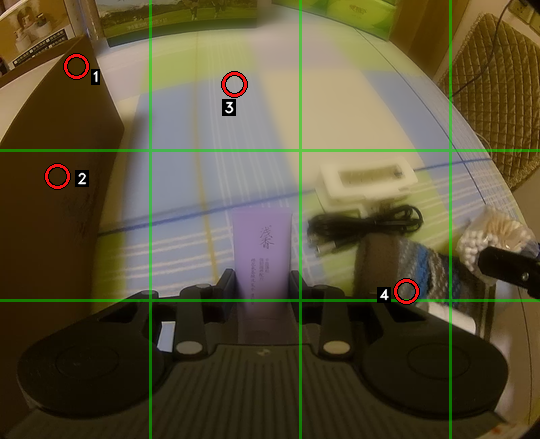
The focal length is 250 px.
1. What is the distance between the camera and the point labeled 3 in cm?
Roughly 25.9cm.
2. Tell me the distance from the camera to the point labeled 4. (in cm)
14.4cm from the camera.
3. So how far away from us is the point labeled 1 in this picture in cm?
It's 12.1cm away.
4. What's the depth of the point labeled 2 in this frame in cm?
Around 12.0cm.
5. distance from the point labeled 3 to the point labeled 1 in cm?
17.7cm
